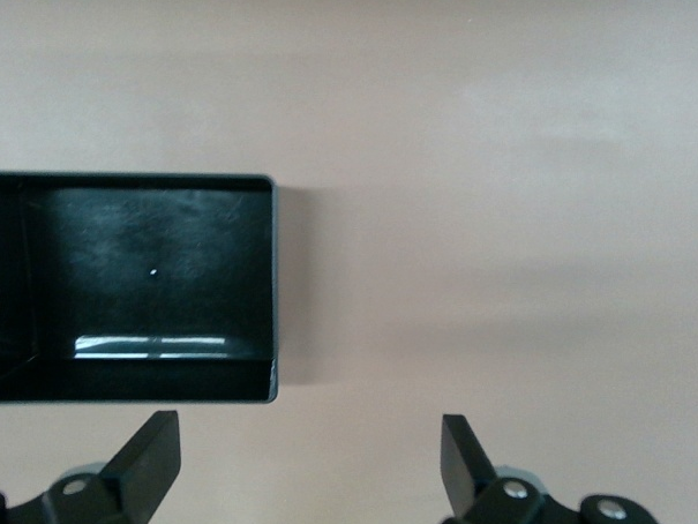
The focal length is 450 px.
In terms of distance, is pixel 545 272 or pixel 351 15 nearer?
pixel 351 15

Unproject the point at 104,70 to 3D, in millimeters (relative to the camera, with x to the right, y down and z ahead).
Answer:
(-281, -220, 506)

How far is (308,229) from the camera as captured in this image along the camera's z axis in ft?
1.790

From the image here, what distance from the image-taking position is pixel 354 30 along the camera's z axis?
516 mm

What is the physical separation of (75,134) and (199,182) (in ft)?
0.521

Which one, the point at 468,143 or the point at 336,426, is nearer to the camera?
the point at 468,143

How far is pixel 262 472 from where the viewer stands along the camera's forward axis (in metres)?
0.584

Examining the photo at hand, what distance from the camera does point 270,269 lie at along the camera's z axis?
54.9 centimetres

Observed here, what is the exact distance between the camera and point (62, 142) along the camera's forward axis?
51.5cm

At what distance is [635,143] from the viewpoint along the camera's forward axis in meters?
0.554

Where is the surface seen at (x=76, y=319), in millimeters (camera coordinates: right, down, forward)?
(-338, 71, 546)

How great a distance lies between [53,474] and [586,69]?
840mm

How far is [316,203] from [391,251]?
4.29 inches

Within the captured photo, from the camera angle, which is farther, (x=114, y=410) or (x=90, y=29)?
(x=114, y=410)

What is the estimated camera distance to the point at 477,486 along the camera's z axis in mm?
113

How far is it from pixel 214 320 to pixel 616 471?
58.3 cm

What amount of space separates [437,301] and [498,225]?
0.122 m

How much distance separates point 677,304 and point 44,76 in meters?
0.831

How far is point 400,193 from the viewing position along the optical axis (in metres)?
0.546

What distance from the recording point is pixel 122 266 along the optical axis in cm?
53.9

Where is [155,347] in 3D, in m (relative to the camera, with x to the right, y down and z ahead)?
(-0.243, 0.108, 0.555)
